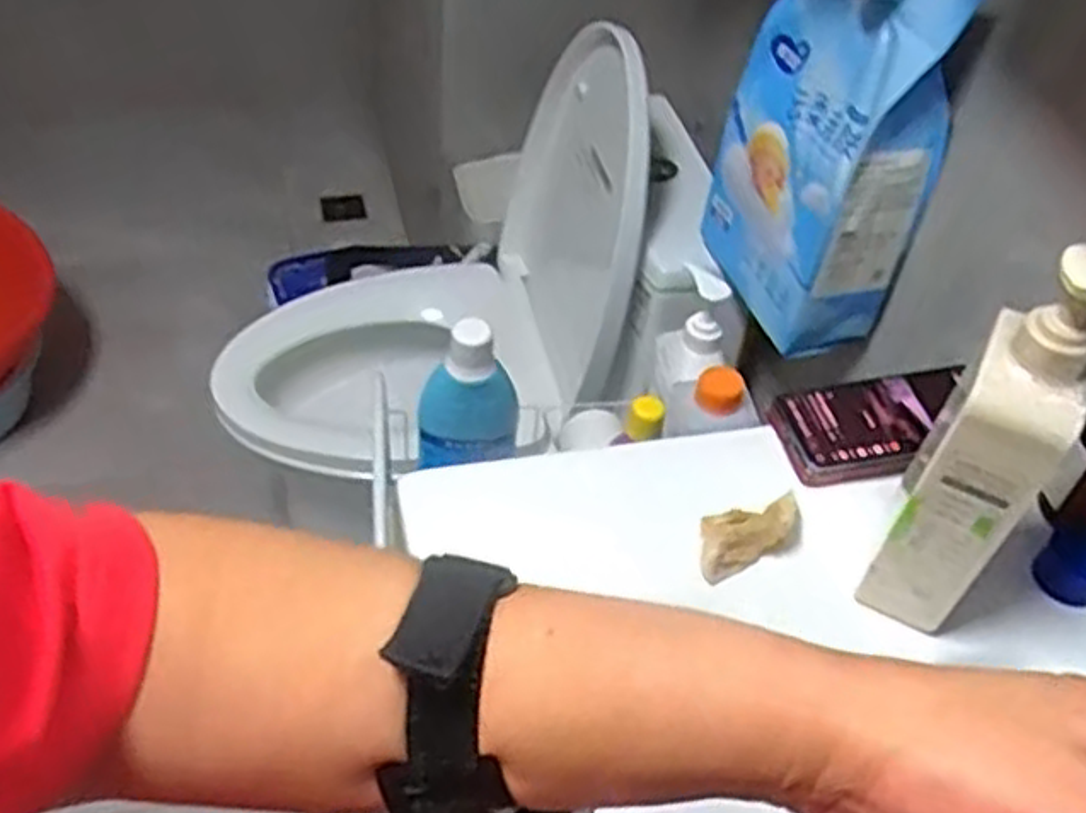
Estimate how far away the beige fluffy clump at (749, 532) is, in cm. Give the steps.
Edge pixels: (699, 553), (800, 523)
Real span ≈ 6.9 cm
Apparent span = √((800 − 699)² + (553 − 523)²) = 105 px
Focal length ≈ 1040 px
Distance from the camera = focal length × real span / apparent span = 1040 × 6.9 / 105 = 68.3 cm
